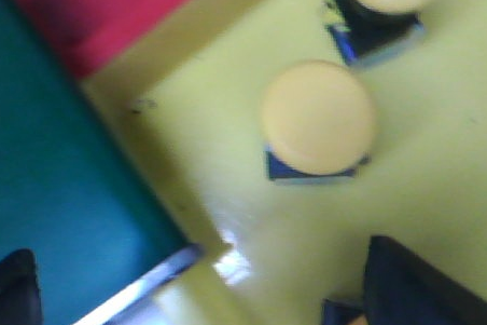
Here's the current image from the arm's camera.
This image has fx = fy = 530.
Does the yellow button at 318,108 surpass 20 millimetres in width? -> yes
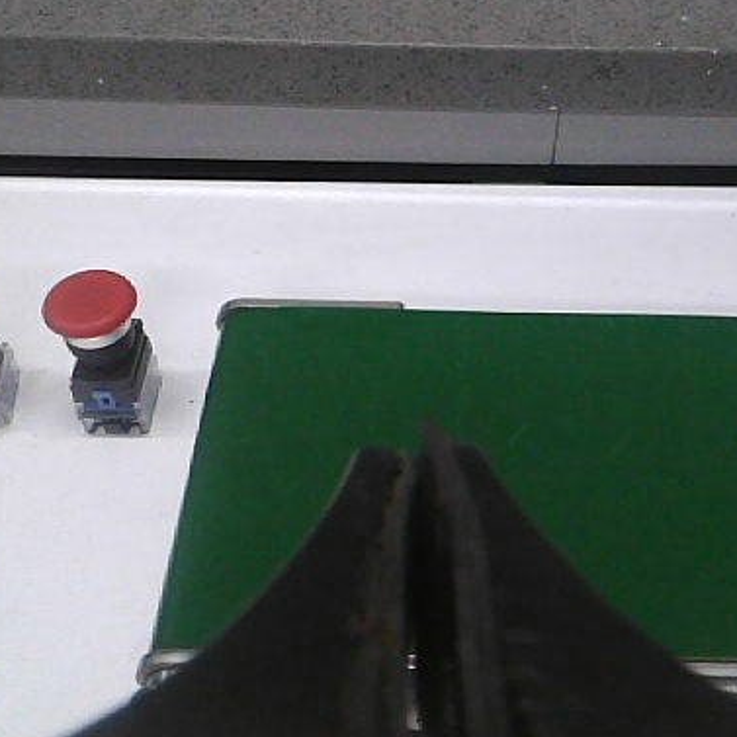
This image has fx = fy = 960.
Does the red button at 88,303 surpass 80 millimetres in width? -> no
